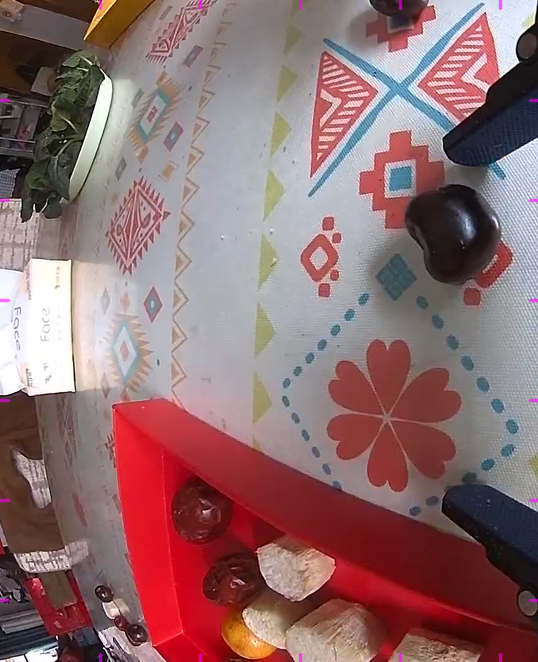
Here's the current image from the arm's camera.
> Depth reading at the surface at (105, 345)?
Around 29.8 centimeters.
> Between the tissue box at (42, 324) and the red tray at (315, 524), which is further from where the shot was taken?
I think the tissue box.
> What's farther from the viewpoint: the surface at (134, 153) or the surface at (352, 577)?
The surface at (134, 153) is further away.
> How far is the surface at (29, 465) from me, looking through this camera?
Depth: 72.3 centimeters.
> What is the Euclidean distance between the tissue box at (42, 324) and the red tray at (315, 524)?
Around 34.3 centimeters, point to point.
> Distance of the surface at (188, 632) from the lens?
The depth is 24.6 centimeters.
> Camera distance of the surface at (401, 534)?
Looks like 10.8 centimeters.
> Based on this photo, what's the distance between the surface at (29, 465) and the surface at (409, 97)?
roughly 96.4 centimeters
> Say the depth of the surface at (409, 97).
11.4 centimeters or so.
